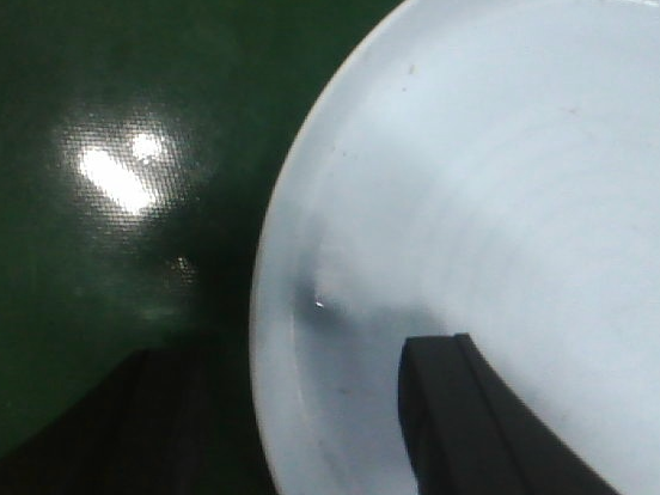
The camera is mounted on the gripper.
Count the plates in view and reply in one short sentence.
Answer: There is one plate in view.
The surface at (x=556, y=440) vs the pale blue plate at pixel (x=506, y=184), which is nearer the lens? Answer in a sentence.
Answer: The surface at (x=556, y=440) is closer to the camera.
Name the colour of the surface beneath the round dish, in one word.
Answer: Green
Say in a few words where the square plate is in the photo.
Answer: The plate is round, on the right.
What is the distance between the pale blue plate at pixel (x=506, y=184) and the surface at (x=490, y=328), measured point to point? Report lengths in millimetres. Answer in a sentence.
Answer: I get 35 millimeters.
